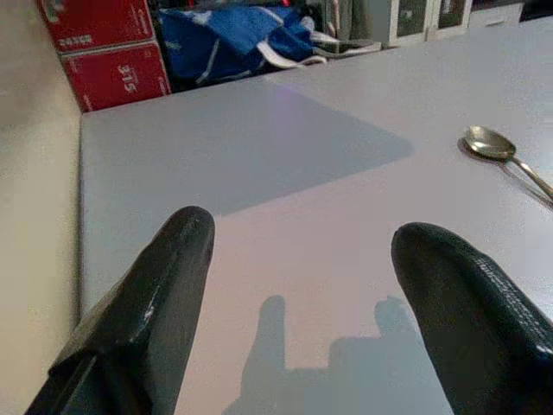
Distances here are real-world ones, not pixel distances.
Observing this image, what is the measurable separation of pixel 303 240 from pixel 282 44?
706 millimetres

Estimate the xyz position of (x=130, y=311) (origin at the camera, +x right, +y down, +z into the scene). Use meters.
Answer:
(-0.027, 0.018, 0.061)

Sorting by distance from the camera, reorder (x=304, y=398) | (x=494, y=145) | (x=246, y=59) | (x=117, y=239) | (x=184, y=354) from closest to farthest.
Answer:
(x=184, y=354) < (x=304, y=398) < (x=117, y=239) < (x=494, y=145) < (x=246, y=59)

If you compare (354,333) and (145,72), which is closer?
(354,333)

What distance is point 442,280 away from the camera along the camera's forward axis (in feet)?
0.260

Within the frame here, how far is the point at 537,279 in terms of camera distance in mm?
204

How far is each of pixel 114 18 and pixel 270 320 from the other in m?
0.597

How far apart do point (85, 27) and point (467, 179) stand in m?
0.607

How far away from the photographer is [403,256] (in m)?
0.099

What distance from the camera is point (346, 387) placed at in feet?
0.534

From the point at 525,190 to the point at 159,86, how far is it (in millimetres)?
599

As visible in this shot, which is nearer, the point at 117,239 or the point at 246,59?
the point at 117,239

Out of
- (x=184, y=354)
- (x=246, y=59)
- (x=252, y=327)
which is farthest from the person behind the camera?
(x=246, y=59)

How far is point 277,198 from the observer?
309mm

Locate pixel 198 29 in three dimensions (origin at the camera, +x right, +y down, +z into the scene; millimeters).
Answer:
(-176, -368, 728)

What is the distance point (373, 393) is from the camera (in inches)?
6.25

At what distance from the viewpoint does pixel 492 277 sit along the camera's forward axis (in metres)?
0.069

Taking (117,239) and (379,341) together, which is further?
(117,239)

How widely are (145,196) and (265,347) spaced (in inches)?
8.28

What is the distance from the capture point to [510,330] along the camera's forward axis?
61 millimetres

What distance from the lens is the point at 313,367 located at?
17.2cm

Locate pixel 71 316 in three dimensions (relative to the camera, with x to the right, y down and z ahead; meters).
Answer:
(-0.140, 0.073, 0.230)

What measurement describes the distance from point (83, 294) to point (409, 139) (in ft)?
1.103
